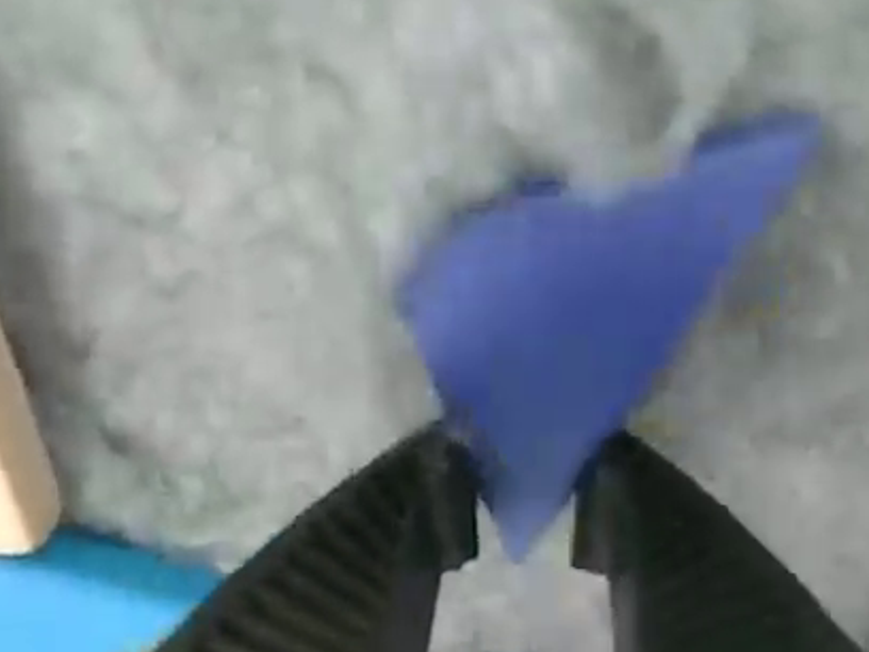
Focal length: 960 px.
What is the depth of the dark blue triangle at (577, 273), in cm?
10.8
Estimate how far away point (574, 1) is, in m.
0.097
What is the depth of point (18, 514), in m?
0.119
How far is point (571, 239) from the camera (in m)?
0.103
